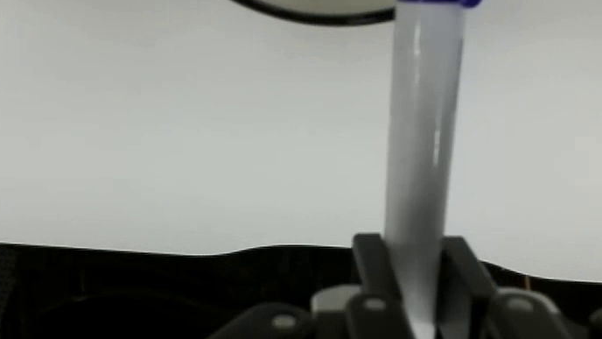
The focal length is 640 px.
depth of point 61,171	410mm
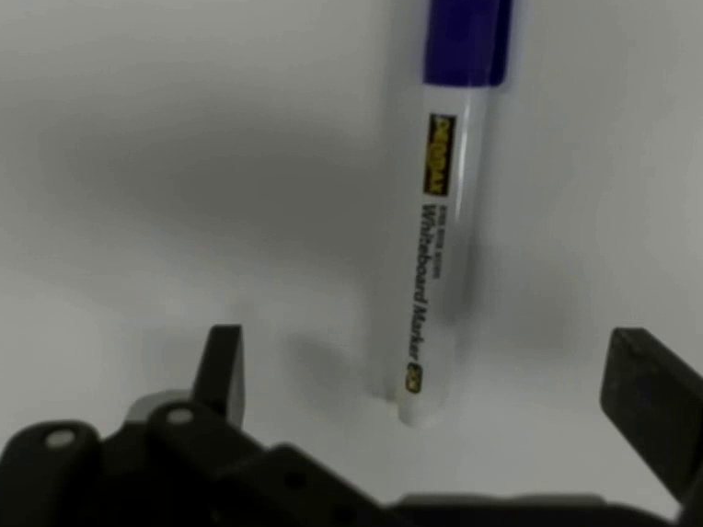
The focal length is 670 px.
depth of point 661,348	148mm
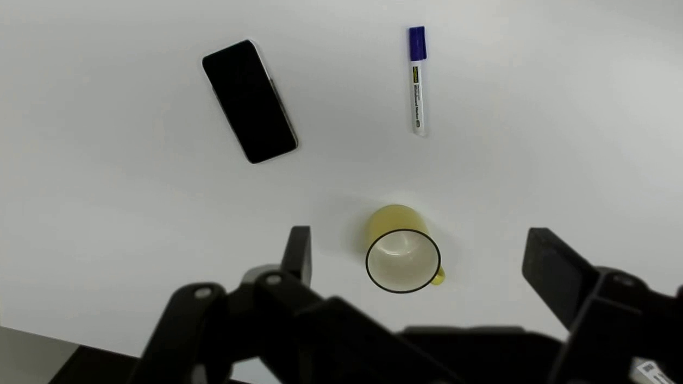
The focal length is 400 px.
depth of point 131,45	494mm
